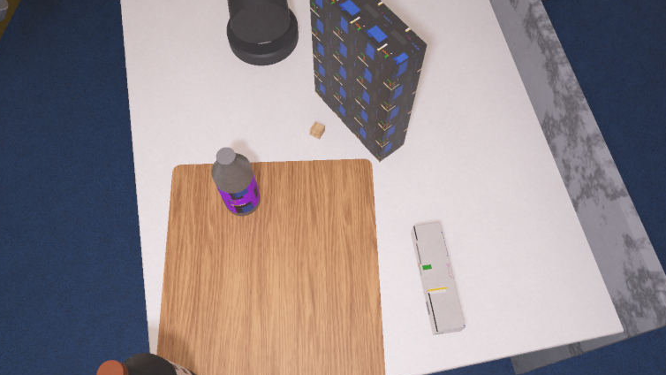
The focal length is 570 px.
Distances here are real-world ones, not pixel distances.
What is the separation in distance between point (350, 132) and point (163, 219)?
1.247ft

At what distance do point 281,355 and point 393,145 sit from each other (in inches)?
16.28

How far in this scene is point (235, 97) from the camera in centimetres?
112.2

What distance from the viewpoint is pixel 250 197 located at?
0.969 metres

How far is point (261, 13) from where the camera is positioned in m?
1.026

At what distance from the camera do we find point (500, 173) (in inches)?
41.48

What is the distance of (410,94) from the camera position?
90.4 cm

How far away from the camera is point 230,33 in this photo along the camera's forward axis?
1.141 m

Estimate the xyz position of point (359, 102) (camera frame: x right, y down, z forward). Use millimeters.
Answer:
(45, -143, 967)

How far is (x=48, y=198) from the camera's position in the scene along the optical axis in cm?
170.7

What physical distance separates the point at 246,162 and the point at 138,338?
2.830ft

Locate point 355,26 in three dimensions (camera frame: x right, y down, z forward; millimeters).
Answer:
(32, -227, 816)

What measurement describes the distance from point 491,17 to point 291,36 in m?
0.414

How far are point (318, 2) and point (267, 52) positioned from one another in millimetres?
276

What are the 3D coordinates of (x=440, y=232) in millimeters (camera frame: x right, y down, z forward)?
(180, 75, 969)

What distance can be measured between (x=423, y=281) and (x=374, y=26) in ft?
1.370

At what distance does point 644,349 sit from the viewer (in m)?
1.529

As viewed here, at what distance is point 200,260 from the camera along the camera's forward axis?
99.0 cm
